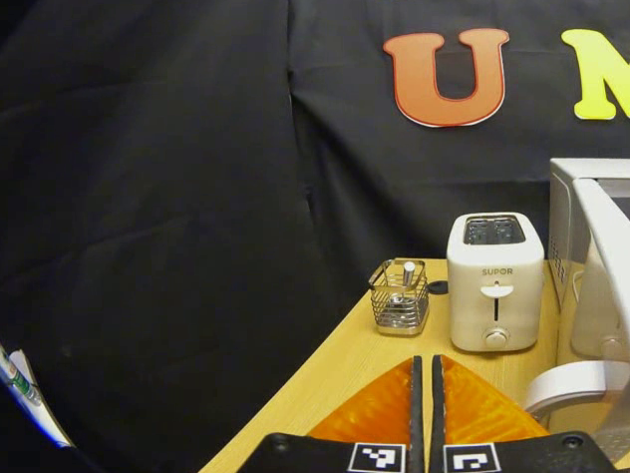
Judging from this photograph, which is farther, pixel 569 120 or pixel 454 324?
pixel 569 120

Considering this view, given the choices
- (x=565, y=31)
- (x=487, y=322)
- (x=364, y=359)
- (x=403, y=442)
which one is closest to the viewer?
(x=403, y=442)

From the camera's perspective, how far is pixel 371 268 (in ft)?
2.684

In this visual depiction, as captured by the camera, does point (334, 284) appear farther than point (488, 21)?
Yes

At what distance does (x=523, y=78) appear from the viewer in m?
0.532

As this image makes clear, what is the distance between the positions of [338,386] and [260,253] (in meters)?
0.454

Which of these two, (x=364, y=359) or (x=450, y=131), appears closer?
(x=364, y=359)

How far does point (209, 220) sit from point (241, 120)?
0.852 ft

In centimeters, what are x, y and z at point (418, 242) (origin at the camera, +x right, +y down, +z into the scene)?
(25.2, 1.9, 75.2)

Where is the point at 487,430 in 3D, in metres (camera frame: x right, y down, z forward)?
(0.045, 0.070, 0.071)

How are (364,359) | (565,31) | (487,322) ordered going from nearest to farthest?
(487,322)
(364,359)
(565,31)

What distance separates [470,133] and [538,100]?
0.195 m

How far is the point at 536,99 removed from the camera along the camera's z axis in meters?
0.532

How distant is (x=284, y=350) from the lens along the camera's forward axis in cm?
79.9

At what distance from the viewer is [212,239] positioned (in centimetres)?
68.6

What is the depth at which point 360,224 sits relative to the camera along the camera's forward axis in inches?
31.42

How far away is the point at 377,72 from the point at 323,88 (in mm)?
145

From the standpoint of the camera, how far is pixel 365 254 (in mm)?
813

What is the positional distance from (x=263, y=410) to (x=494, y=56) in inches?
34.56

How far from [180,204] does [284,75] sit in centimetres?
43.9

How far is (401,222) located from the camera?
0.752 meters

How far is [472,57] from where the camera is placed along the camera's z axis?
572mm

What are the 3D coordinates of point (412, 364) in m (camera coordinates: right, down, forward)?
(0.039, 0.066, 0.128)
